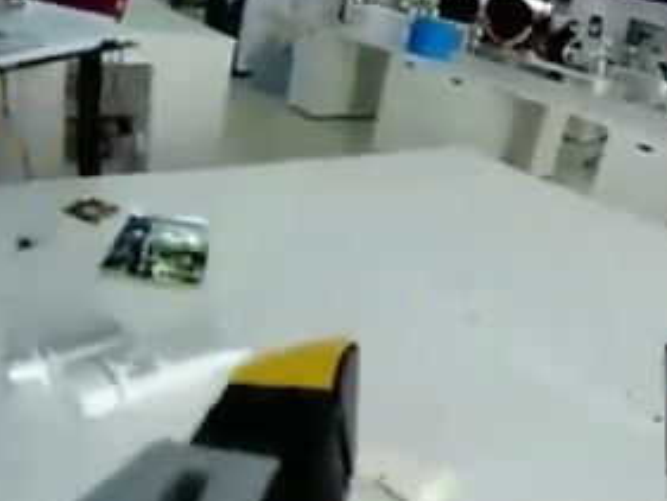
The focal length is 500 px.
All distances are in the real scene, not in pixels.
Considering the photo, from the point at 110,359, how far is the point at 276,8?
461.6 centimetres

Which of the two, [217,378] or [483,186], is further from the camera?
[483,186]

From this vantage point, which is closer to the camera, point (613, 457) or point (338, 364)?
point (338, 364)

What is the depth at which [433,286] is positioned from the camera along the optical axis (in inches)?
23.09

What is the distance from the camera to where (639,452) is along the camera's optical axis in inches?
13.73

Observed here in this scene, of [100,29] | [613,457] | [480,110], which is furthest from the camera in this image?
[480,110]

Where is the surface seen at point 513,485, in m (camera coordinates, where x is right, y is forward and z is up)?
(0.116, 0.331, -0.184)

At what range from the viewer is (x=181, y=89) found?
81.80 inches

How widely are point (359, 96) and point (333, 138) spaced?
66.2 cm

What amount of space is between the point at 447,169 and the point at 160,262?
0.651m

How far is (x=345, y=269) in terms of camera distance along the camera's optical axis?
595mm

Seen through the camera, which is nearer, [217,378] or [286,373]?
[286,373]

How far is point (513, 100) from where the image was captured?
2.699m

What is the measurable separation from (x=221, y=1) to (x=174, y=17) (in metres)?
2.181

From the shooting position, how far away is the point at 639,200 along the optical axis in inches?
77.65

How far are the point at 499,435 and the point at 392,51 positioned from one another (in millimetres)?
3072

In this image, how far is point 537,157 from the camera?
3.134m

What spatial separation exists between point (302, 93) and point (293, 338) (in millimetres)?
3745

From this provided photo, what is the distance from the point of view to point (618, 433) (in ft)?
1.216

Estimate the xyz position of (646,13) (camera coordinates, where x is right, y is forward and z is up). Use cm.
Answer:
(299.1, 372.6, 227.4)

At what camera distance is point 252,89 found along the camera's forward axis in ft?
15.058

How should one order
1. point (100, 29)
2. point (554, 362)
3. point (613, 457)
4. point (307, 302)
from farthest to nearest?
point (100, 29) > point (307, 302) > point (554, 362) > point (613, 457)

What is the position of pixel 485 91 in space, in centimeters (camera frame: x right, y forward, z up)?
(83.8, 258.2, 88.8)
